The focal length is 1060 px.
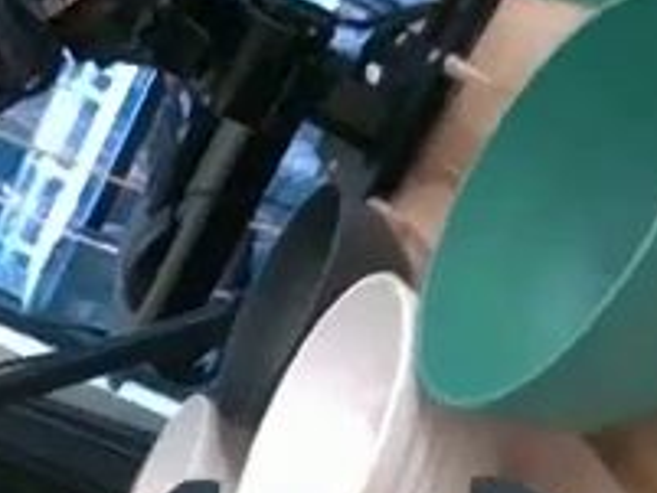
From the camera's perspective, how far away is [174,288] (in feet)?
3.85

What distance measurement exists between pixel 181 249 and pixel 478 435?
80.1 cm

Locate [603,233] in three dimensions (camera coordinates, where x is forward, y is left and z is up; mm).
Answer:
(417, -104, 4)

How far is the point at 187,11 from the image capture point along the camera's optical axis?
0.70 meters

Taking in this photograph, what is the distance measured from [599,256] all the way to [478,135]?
0.25m

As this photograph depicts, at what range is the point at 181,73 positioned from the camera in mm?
706

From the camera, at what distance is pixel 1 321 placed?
360.6cm

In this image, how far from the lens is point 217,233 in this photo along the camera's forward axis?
3.837 ft

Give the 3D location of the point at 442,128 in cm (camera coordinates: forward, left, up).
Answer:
(72.4, -7.4, 7.7)

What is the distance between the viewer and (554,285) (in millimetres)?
419

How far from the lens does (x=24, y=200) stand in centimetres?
350.4

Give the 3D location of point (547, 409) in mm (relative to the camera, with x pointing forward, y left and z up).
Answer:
(325, -66, -50)

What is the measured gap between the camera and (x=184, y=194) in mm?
1248

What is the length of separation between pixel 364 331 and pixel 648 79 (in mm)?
172

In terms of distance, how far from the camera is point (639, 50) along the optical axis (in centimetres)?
37.8
